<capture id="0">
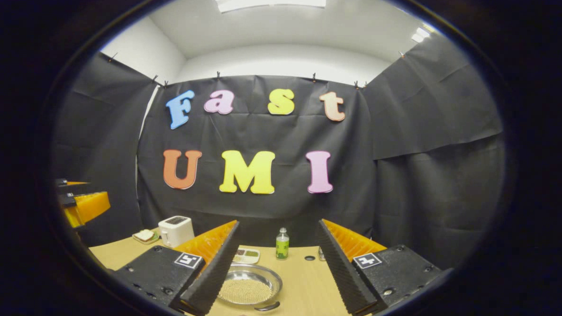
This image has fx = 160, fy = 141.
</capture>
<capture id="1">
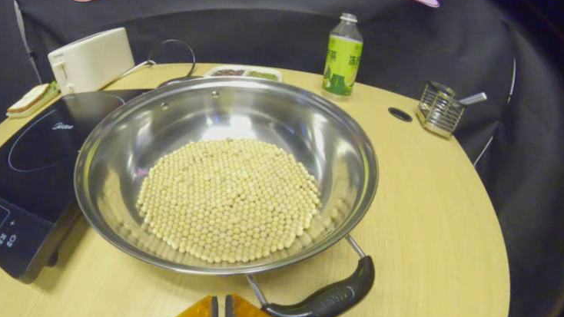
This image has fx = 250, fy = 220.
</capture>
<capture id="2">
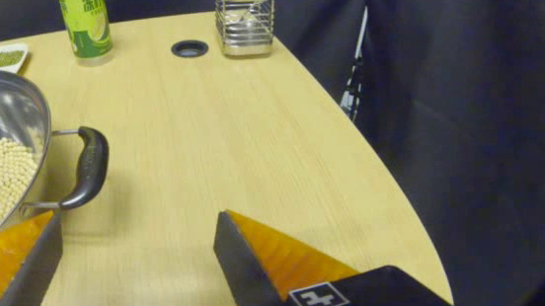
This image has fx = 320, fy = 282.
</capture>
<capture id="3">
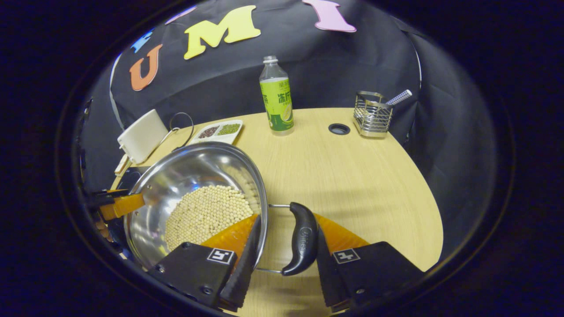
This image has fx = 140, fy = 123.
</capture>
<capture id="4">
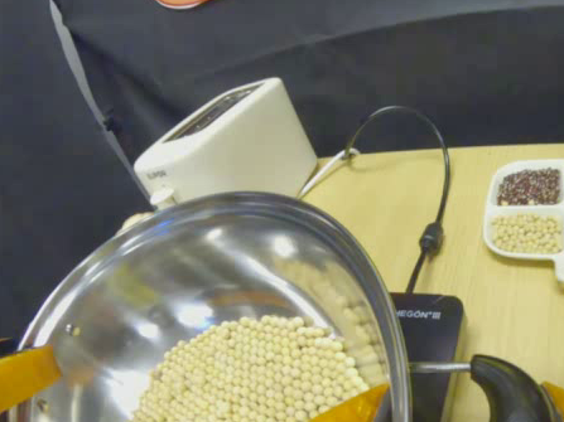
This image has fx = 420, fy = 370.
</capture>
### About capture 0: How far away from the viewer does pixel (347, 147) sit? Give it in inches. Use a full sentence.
The distance from the camera to pixel (347, 147) is 39.2 inches.

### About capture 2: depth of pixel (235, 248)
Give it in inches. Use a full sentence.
Relative to the camera, pixel (235, 248) sits at a depth of 5.2 inches.

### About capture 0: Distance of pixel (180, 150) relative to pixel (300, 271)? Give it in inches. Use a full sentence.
Between pixel (300, 271) and pixel (180, 150), the distance is 42.7 inches.

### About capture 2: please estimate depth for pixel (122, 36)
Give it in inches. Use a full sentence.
The camera sees pixel (122, 36) at a depth of 17.8 inches.

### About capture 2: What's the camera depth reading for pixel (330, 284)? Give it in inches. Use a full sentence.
In camera coordinates, pixel (330, 284) has a depth of 3.7 inches.

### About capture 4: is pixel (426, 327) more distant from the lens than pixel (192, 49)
no

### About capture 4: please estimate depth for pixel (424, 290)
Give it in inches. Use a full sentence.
Measured from the camera, pixel (424, 290) is 13.5 inches away.

